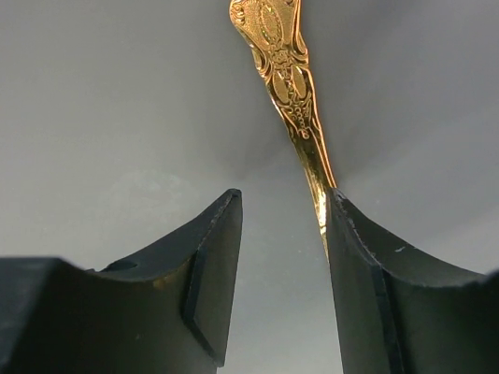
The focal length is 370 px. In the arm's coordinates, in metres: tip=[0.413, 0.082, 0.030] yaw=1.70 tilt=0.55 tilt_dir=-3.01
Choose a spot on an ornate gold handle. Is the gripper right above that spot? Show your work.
Ornate gold handle: pixel (284, 65)
Spot straight below the gripper: (282, 184)
Error right in the picture ≈ 0.001 m
Error up in the picture ≈ 0.051 m
Picture right, in the arm's axes = (cos(yaw), sin(yaw)) = (cos(1.70), sin(1.70)) = (-0.129, 0.992)
Picture up, in the arm's axes = (-sin(yaw), cos(yaw)) = (-0.992, -0.129)
Move = error right × picture right + error up × picture up = 0.001 × (-0.129, 0.992) + 0.051 × (-0.992, -0.129) = (-0.051, -0.006) m
Goal = tip + move = (0.413, 0.082) + (-0.051, -0.006) = (0.362, 0.076) m
Distance to move = √((-0.051)² + (-0.006)²) = 0.051 m
Lined up (within 0.02 m)? 0.051 ≥ 0.02, so no
